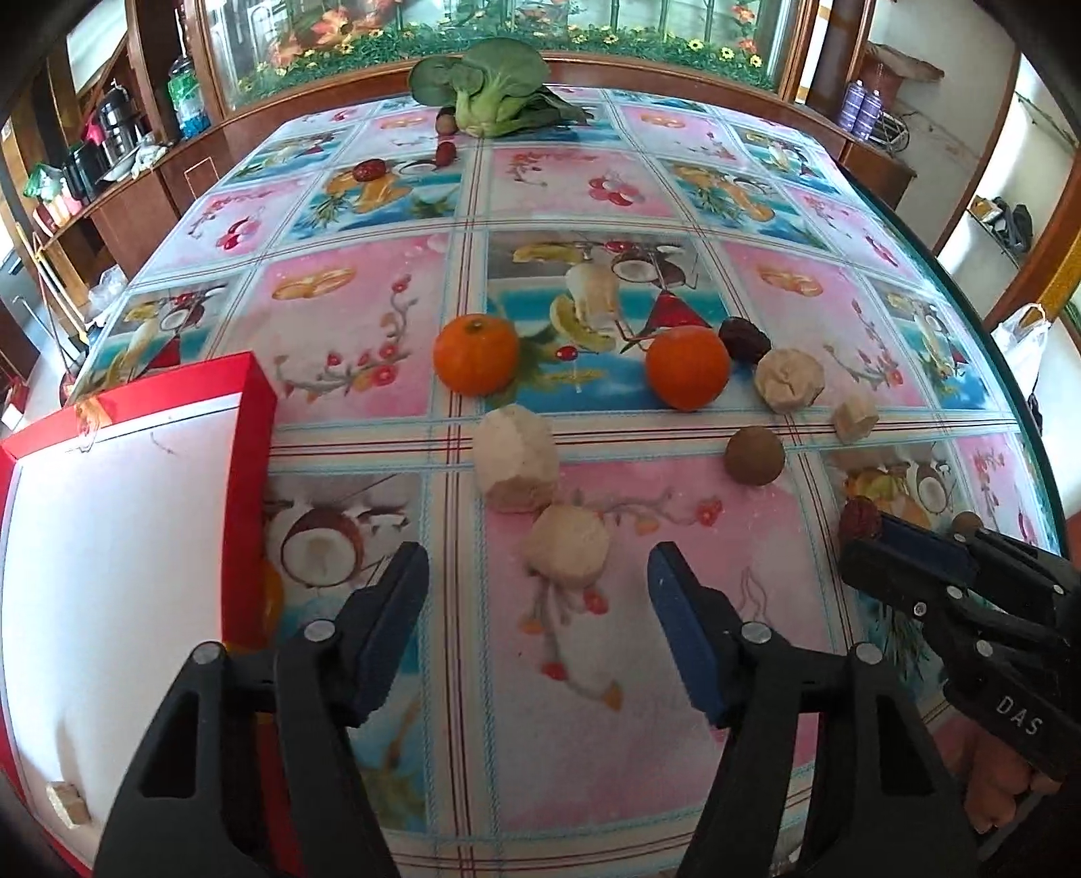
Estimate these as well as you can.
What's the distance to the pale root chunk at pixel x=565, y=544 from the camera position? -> 12.1 cm
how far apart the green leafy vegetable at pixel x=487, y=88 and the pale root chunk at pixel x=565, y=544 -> 36.6 cm
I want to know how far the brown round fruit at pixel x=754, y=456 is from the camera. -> 13.3 cm
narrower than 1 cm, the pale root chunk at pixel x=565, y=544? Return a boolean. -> false
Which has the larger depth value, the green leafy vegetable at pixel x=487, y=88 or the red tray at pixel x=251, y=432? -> the green leafy vegetable
